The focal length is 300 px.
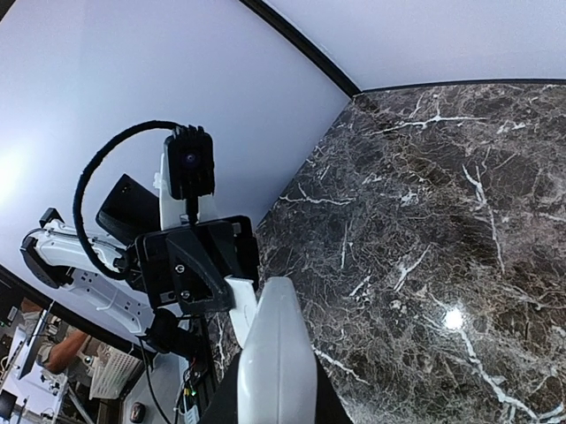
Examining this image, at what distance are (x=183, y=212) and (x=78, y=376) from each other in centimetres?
154.4

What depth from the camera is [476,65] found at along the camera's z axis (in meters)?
0.398

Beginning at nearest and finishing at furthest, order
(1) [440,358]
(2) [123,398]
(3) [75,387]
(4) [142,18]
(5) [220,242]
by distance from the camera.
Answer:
(5) [220,242]
(1) [440,358]
(4) [142,18]
(2) [123,398]
(3) [75,387]

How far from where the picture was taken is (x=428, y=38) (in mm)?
427

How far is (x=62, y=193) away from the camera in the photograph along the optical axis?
64.5cm

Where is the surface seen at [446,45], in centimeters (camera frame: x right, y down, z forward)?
(29.7, -28.9, 41.1)

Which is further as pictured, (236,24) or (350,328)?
(236,24)

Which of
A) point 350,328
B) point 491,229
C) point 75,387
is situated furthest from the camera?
point 75,387

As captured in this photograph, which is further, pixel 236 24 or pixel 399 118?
pixel 236 24

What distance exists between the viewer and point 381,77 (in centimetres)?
65.8

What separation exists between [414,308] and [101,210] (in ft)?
1.152

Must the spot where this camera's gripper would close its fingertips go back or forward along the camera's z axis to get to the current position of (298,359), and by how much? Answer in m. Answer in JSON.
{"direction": "back", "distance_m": 0.028}

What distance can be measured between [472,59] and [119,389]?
1.379m

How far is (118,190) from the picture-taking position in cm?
27.5

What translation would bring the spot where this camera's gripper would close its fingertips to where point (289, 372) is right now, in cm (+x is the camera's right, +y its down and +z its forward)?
(0.3, -1.6, -3.2)

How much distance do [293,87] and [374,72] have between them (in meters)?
0.220

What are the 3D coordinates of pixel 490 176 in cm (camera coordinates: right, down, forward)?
(26.5, -4.5, 30.6)

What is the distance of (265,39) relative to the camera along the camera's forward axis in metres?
0.708

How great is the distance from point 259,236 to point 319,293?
312 millimetres

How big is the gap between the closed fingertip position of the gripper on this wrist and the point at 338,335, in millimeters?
308

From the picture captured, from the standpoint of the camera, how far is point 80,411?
252.1 cm

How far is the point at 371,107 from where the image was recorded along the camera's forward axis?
2.125ft

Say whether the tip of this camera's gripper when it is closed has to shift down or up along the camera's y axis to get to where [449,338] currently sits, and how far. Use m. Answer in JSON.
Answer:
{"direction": "down", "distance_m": 0.073}

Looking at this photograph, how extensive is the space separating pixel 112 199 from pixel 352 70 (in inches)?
26.92

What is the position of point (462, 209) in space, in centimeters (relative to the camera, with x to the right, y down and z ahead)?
(22.8, -0.4, 31.9)

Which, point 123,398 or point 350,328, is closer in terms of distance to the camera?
point 350,328

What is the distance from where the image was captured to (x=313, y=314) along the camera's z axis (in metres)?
0.432
